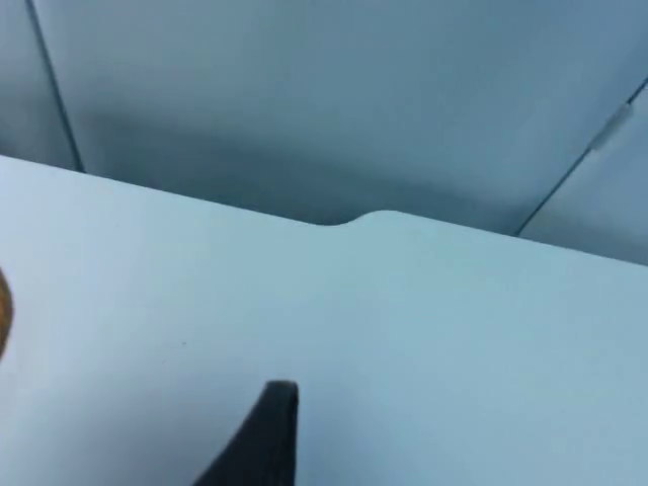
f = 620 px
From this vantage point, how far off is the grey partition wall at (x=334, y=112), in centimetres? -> The grey partition wall at (x=334, y=112) sits about 45.8 centimetres away.
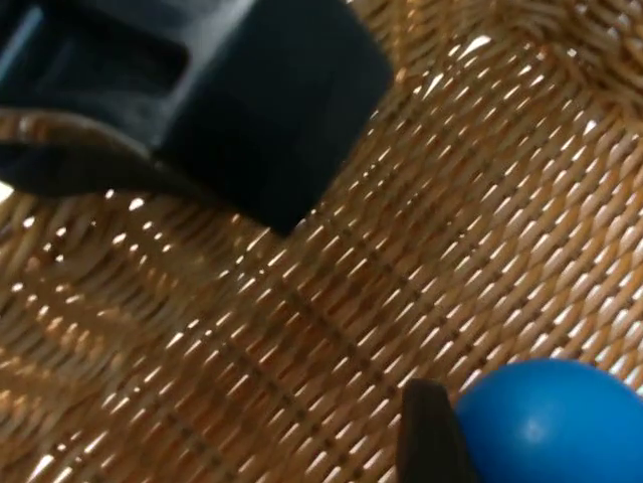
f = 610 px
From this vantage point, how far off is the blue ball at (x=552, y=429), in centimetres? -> The blue ball at (x=552, y=429) sits about 10.6 centimetres away.
